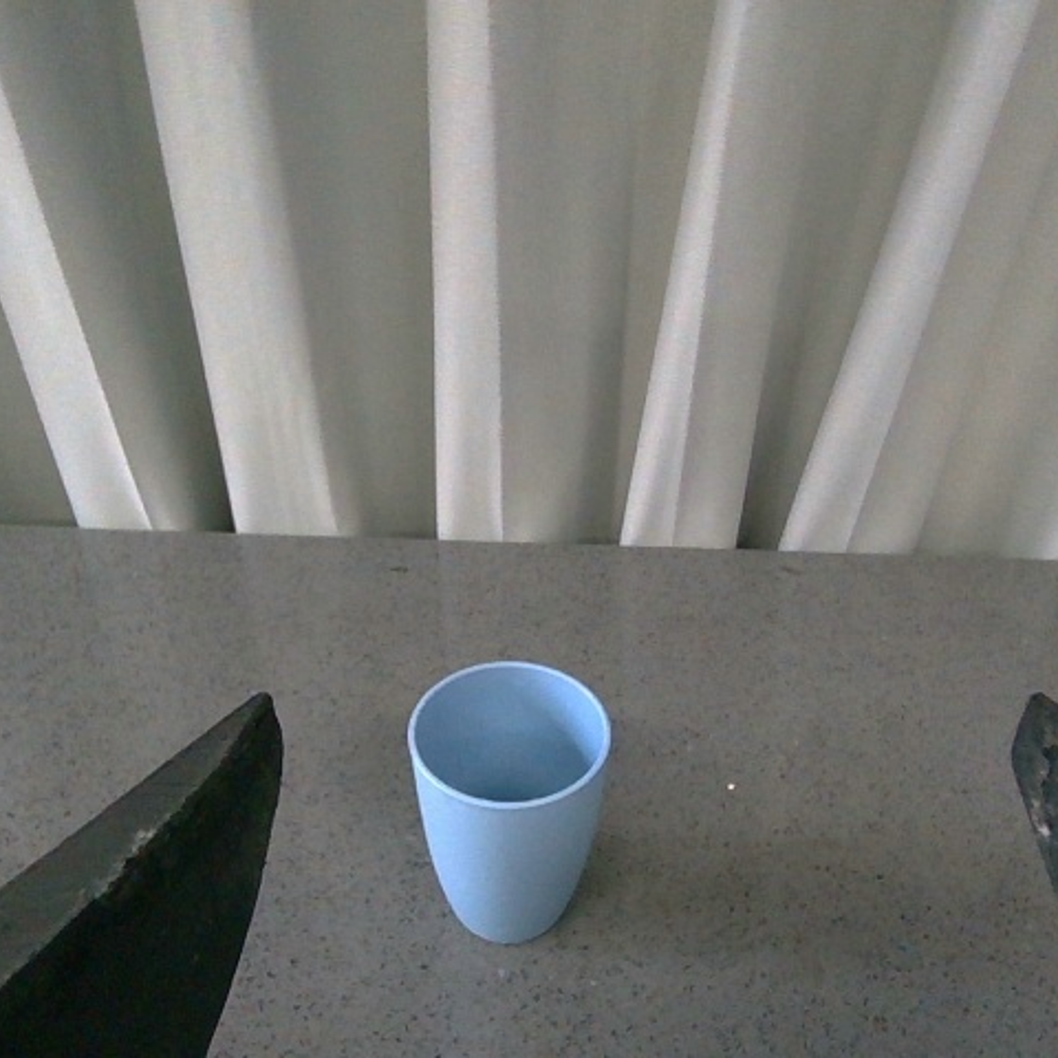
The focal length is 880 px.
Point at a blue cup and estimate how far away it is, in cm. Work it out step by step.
Location: (510, 737)
Opposite edges: (509, 662), (509, 942)
Size in pixels = 942 - 662 = 280 px
Real size ~ 11.8 cm
Distance = focal length * real size / size in pixels = 880 * 11.8 / 280 = 37.1 cm
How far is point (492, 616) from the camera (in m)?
0.58
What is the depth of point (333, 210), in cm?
54.0
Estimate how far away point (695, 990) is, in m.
0.36
